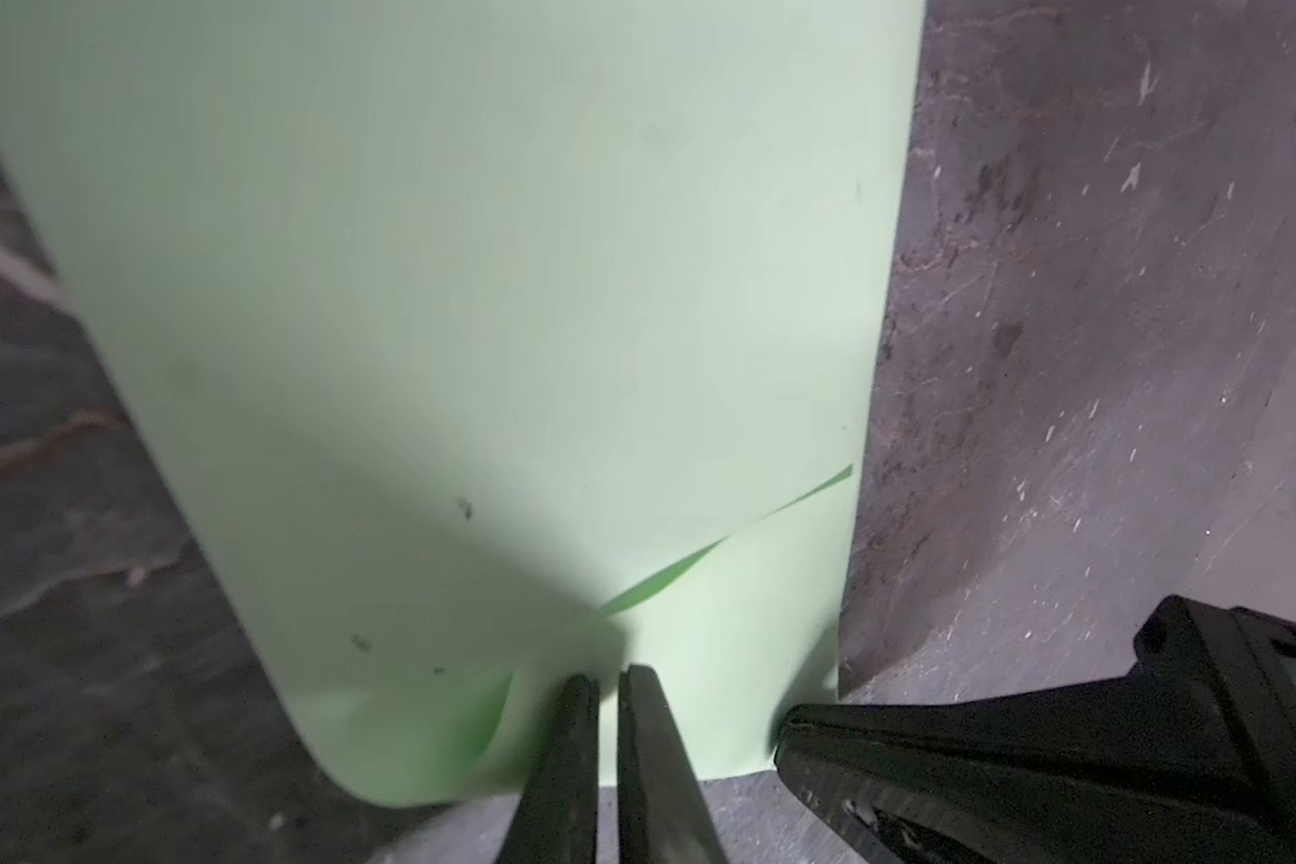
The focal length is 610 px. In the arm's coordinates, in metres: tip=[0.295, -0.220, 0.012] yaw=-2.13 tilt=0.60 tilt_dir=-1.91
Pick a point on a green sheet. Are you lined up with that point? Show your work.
Green sheet: pixel (479, 391)
Spot straight below the gripper: (593, 705)
Offset right in the picture ≈ -0.015 m
Offset up in the picture ≈ 0.054 m
Picture right, in the arm's axes = (cos(yaw), sin(yaw)) = (cos(-2.13), sin(-2.13)) = (-0.531, -0.848)
Picture up, in the arm's axes = (-sin(yaw), cos(yaw)) = (0.848, -0.531)
Move = offset right · picture right + offset up · picture up = -0.015 · (-0.531, -0.848) + 0.054 · (0.848, -0.531) = (0.054, -0.016) m
Target = tip + move = (0.295, -0.220) + (0.054, -0.016) = (0.349, -0.236) m
Length of the move = √(0.054² + (-0.016)²) = 0.056 m
Lined up (within 0.02 m)? 0.056 ≥ 0.02, so no
